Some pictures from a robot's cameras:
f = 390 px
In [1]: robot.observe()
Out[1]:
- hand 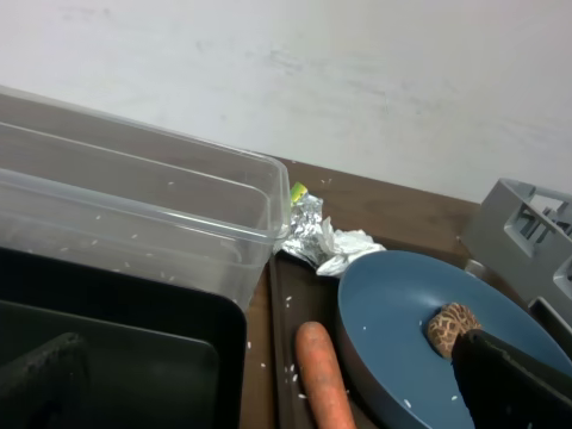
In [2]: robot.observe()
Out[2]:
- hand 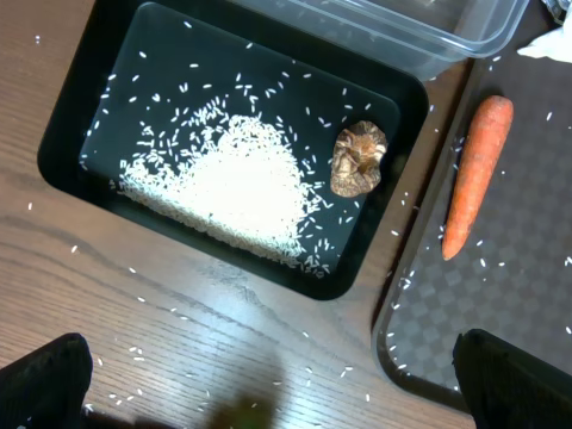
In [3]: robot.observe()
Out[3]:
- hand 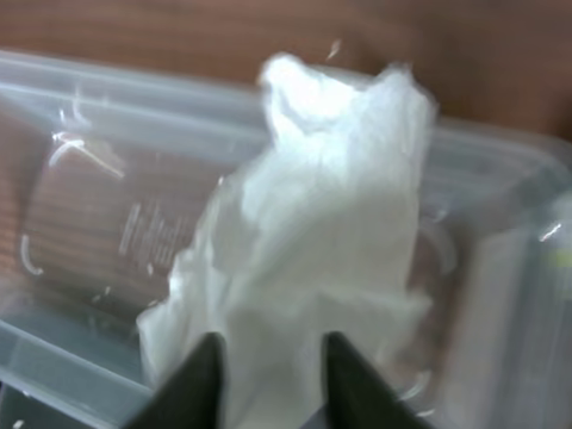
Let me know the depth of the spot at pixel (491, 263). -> 7.9 inches.
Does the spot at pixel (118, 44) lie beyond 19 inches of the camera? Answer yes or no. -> No.
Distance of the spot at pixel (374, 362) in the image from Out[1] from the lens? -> 12.5 inches.
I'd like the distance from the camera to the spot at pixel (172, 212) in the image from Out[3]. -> 9.7 inches.
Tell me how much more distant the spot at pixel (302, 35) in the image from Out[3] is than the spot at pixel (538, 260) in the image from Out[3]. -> 2.1 inches.
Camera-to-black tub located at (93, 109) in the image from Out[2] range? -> 13.2 inches.
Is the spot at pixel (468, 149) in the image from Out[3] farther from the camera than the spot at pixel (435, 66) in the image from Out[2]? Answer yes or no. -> No.
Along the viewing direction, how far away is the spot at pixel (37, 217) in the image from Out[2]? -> 13.5 inches.
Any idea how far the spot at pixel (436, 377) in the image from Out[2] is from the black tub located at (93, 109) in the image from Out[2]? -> 15.1 inches.
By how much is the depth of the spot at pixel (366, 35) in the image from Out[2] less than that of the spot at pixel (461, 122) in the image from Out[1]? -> 14.1 inches.
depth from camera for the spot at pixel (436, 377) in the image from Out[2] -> 13.4 inches.
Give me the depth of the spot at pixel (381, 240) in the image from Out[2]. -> 13.3 inches.
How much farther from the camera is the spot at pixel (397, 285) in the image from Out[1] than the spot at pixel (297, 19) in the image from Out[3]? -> 5.1 inches.
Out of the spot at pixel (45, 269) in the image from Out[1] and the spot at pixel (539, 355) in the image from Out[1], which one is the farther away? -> The spot at pixel (539, 355) in the image from Out[1].
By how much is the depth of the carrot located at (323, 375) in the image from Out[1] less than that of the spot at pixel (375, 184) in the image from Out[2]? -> 1.8 inches.
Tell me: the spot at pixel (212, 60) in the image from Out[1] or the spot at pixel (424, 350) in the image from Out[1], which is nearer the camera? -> The spot at pixel (424, 350) in the image from Out[1].
